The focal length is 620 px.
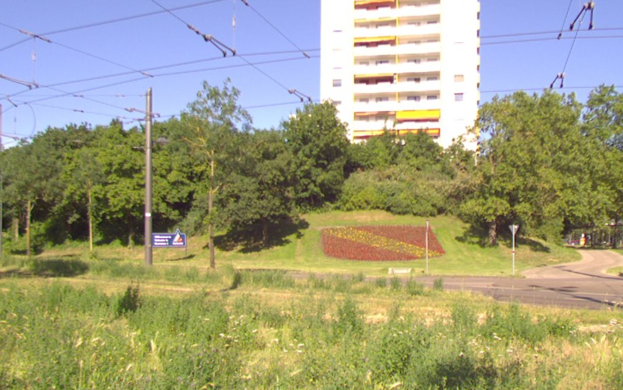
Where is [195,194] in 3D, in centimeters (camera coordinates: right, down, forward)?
(-1036, 1, 5668)

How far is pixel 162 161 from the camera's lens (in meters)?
56.1

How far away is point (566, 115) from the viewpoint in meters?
72.9

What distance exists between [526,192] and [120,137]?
35618 millimetres

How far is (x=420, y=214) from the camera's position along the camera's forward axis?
172 ft

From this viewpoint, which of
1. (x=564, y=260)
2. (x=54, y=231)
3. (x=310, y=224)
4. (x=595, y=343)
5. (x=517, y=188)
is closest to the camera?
(x=595, y=343)

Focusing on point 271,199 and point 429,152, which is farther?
point 429,152

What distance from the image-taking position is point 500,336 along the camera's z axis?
859cm

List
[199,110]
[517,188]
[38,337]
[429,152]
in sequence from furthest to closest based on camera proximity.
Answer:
[429,152], [517,188], [199,110], [38,337]

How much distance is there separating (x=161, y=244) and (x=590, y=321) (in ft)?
125

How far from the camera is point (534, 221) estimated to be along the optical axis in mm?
46824

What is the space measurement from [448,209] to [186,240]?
22.9m

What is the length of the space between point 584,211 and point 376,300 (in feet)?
184

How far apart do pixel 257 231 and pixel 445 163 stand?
63.8 ft

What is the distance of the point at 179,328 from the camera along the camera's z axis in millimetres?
7978

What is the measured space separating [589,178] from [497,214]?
106 ft

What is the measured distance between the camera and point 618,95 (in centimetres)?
7132

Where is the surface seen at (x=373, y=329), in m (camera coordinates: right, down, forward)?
(1.06, 2.22, 10.40)

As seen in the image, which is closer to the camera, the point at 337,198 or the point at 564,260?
the point at 564,260

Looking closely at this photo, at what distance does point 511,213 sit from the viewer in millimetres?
52004

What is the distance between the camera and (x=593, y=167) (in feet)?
224

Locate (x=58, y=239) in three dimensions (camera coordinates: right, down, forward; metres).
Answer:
(-26.64, 4.71, 67.56)

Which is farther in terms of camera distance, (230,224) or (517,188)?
(230,224)
